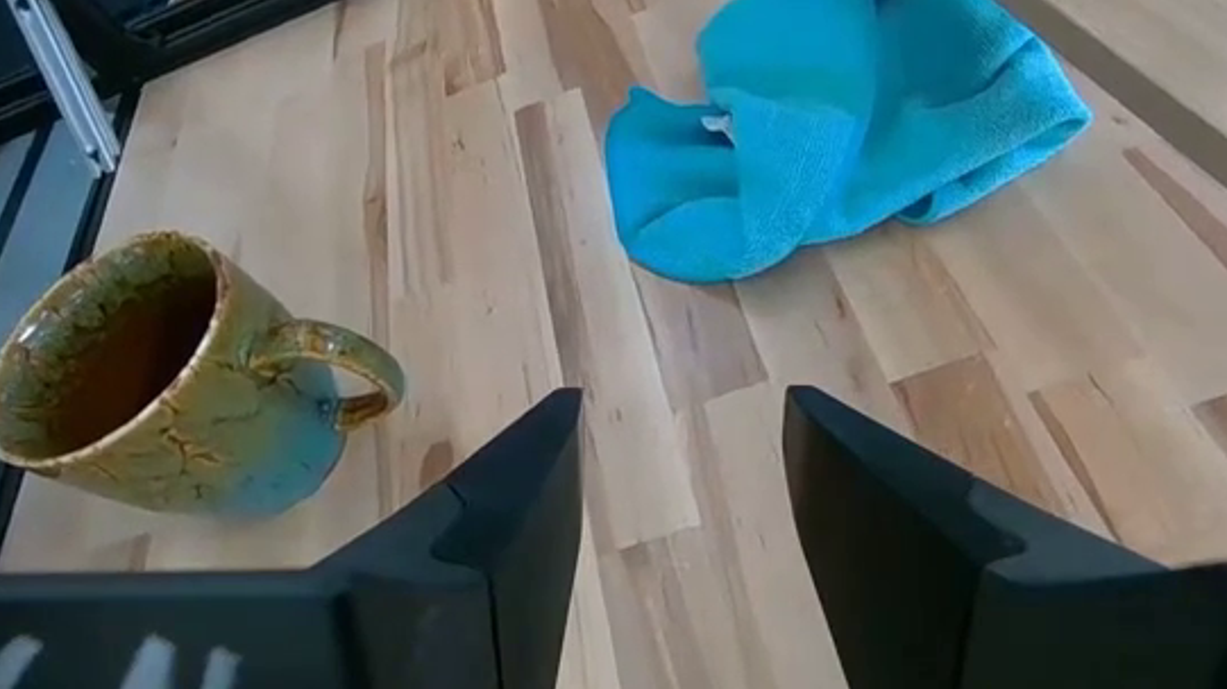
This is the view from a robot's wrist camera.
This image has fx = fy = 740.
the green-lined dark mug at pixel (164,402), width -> It's about 9.3 centimetres across.
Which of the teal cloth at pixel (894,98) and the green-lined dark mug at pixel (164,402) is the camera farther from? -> It's the teal cloth.
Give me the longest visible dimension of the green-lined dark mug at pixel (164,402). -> I'd say 13.3 centimetres.
